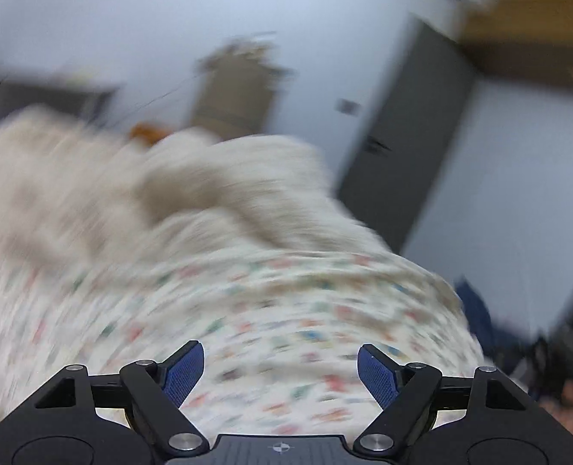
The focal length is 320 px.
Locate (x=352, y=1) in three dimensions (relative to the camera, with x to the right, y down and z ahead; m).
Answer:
(0.427, -1.544, 1.691)

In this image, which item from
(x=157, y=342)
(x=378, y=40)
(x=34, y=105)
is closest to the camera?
(x=157, y=342)

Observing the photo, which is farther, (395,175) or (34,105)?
(395,175)

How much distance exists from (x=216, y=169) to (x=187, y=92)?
1524 millimetres

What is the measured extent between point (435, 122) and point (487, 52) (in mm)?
745

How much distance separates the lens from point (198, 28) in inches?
62.49

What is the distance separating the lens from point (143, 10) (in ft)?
4.781

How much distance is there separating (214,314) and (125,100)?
1.827m

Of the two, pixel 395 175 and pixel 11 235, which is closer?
pixel 11 235

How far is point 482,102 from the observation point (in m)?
2.098

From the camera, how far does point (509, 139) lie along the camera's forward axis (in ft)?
6.034

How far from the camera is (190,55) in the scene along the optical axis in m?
1.642

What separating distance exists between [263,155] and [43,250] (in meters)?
0.389

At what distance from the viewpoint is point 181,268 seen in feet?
1.127

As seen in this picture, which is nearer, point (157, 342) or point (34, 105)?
point (157, 342)

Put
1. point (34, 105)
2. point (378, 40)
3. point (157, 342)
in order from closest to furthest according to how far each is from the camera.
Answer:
point (157, 342)
point (34, 105)
point (378, 40)

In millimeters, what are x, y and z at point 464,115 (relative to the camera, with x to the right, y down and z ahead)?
(1404, -973, 2163)

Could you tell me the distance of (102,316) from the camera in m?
0.283

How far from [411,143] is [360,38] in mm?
845

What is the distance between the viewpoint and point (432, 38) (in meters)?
1.875

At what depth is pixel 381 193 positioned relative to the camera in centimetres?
229.0

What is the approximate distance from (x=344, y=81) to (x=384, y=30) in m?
0.507

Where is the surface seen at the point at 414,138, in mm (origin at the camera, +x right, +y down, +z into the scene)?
(936, -715, 2171)
